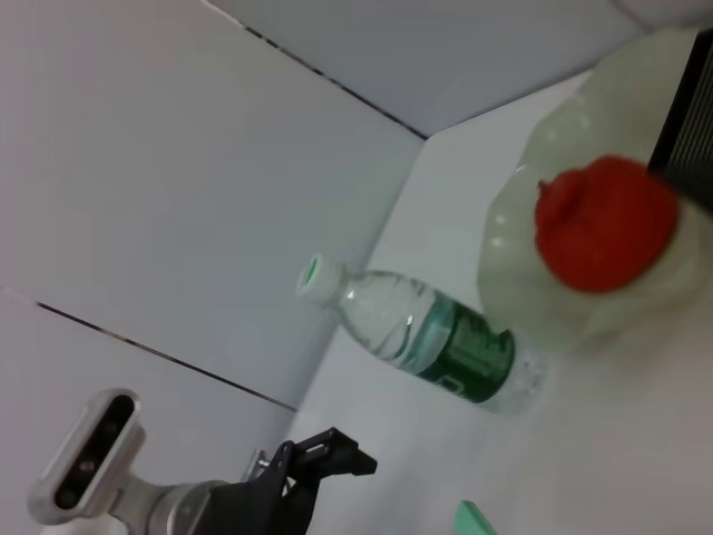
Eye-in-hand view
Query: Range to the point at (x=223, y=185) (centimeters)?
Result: It's 83.2 cm away.
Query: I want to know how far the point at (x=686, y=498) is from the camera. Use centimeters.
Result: About 33.1 cm from the camera.
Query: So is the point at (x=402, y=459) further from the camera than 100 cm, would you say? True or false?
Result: False
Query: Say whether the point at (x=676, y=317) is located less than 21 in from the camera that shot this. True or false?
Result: True
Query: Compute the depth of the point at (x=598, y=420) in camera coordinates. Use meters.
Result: 0.404 m or so.
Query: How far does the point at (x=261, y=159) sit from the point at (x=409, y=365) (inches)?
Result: My estimate is 18.8 in.
